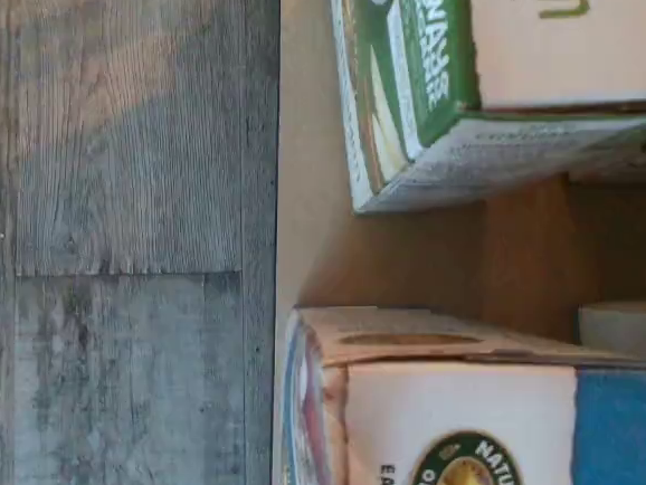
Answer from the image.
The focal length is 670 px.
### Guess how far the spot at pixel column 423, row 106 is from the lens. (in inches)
5.8

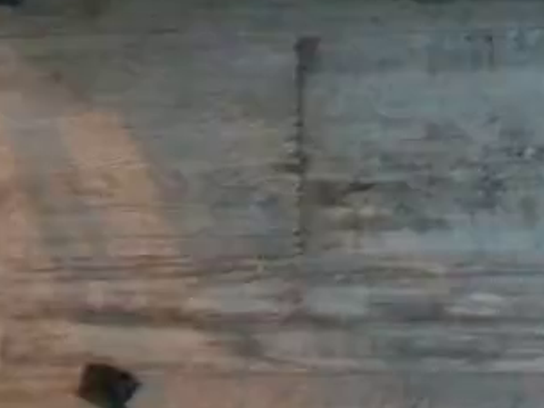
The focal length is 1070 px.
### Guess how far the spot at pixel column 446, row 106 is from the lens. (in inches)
25.1

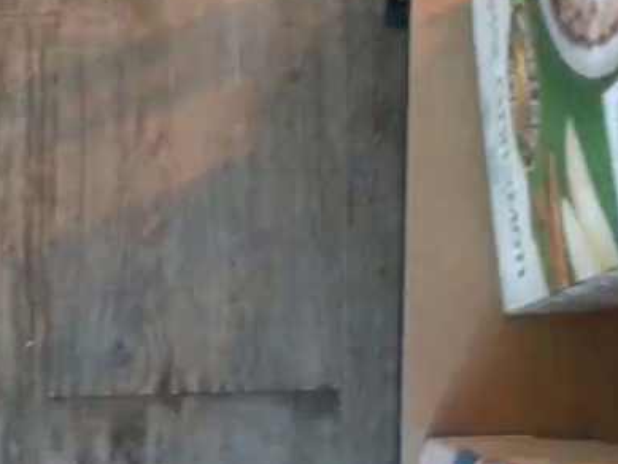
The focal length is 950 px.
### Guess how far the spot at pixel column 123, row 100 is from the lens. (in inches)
18.2

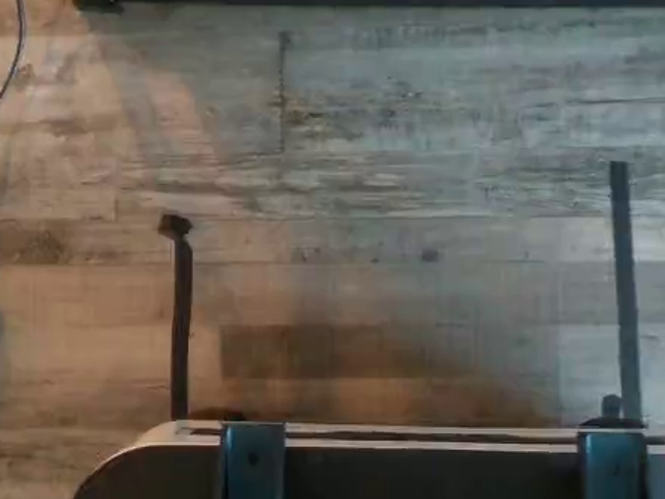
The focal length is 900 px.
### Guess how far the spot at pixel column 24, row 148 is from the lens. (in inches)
38.1

